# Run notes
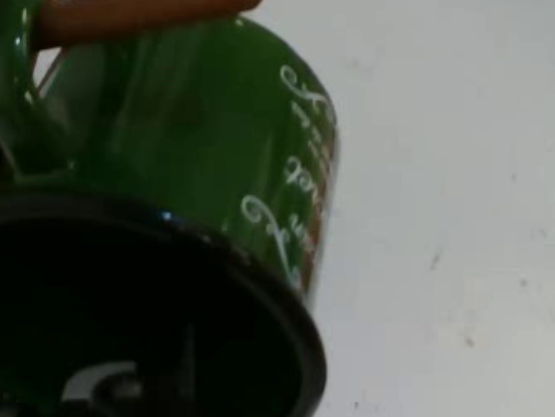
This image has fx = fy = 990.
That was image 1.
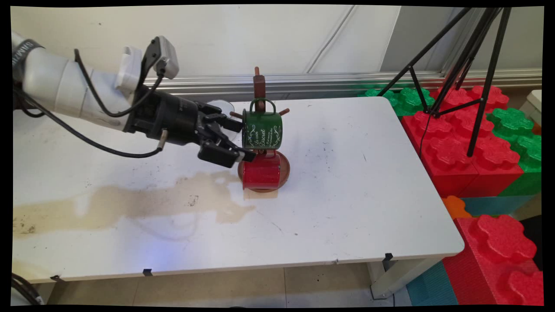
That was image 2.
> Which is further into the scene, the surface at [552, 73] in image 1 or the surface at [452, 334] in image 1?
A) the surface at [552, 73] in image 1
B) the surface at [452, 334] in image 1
A
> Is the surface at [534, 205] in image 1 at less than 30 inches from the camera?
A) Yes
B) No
A
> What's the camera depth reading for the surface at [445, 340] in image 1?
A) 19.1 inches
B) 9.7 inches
A
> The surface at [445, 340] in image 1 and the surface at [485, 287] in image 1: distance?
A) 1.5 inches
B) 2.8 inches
A
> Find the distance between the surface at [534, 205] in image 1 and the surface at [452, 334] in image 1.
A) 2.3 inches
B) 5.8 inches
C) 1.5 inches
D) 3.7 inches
D
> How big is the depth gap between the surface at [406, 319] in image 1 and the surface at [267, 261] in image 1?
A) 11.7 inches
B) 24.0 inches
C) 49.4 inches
A
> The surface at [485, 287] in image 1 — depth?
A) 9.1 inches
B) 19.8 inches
B
